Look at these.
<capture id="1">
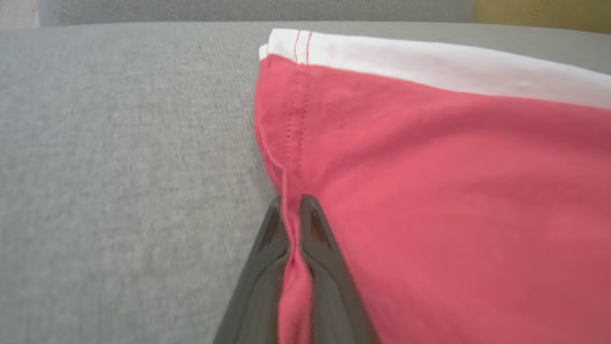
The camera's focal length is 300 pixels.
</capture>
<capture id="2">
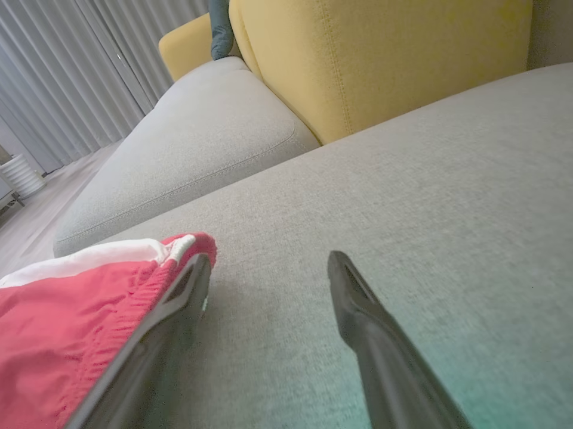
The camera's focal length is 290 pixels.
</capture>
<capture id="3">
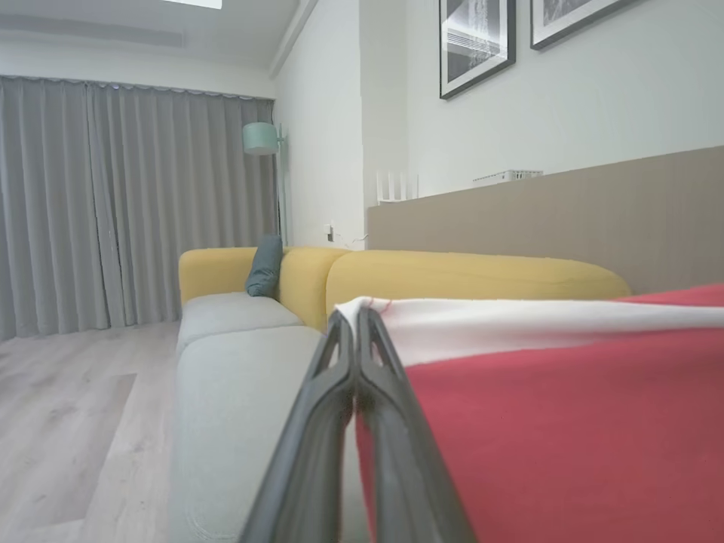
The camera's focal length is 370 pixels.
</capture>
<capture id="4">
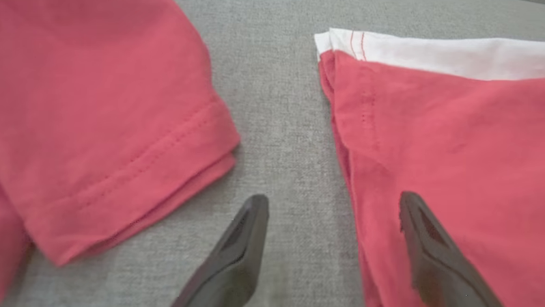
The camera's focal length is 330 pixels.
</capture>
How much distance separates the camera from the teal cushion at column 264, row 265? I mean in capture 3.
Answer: ~243.8 cm
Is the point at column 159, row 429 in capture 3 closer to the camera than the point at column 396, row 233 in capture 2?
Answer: Nope
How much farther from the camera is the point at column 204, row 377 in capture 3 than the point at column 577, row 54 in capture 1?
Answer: 76.8 cm
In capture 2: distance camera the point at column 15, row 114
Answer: ~309.5 cm
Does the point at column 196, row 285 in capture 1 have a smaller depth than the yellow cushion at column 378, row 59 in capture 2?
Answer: Yep
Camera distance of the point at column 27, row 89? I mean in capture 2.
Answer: ~302.3 cm
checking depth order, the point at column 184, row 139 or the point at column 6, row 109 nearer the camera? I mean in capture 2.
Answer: The point at column 184, row 139
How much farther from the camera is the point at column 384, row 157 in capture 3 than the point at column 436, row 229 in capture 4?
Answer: 193.0 cm
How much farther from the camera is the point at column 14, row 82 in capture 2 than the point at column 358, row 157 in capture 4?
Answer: 284.3 cm
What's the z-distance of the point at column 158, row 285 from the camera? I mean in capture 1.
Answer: ~8.1 cm
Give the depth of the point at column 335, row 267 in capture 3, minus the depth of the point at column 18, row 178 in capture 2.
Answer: -108.0 cm
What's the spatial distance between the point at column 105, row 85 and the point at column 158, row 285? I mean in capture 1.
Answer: ~9.4 cm
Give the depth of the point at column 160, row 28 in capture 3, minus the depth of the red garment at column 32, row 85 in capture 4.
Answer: 279.9 cm
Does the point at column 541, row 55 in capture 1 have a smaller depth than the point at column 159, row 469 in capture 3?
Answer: Yep
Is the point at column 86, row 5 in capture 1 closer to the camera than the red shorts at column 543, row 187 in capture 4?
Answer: Nope
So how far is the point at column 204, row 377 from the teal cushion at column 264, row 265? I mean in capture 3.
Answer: ~148.1 cm
